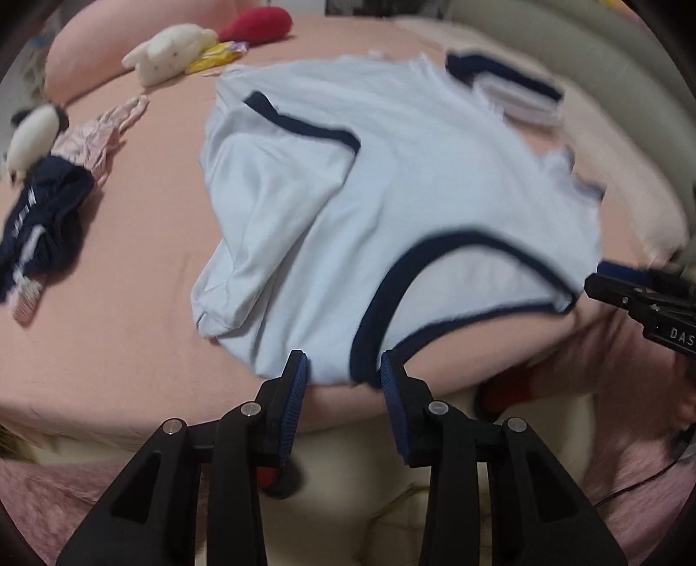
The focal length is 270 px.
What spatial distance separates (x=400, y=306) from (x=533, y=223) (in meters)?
0.137

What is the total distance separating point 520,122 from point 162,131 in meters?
0.484

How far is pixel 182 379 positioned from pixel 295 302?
76 millimetres

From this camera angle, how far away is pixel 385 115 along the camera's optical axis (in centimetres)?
21.0

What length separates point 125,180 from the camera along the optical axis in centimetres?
18.3

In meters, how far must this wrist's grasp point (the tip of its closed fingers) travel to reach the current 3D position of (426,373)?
0.046

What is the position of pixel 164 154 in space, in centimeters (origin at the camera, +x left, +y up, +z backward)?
(17.6, 13.5, -20.1)

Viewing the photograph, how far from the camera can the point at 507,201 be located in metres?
0.170

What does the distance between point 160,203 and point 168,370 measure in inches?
5.25

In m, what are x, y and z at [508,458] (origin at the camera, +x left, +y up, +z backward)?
(-0.046, -0.046, -0.053)

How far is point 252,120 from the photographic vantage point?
0.158 m

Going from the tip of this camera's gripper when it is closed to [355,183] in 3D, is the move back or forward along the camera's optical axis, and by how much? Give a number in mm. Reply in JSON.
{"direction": "forward", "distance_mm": 31}

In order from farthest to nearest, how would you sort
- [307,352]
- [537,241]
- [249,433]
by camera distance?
1. [537,241]
2. [307,352]
3. [249,433]

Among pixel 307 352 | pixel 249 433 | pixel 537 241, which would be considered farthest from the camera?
pixel 537 241

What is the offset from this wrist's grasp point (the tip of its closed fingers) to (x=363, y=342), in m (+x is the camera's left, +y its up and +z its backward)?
(-0.010, 0.011, 0.008)

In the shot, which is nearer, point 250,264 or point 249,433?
point 249,433

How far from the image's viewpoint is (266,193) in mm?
140

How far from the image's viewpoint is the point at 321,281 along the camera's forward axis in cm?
13.6

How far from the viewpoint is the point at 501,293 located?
5.77 inches

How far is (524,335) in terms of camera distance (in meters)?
0.144

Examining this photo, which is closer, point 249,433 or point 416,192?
point 249,433

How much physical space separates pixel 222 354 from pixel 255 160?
0.120 meters

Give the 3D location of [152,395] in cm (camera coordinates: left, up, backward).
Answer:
(10.5, -5.8, -11.4)

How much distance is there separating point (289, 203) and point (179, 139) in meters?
0.196

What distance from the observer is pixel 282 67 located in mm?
291

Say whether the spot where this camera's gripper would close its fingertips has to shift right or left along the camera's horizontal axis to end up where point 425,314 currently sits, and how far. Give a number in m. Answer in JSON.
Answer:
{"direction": "right", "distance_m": 0.044}
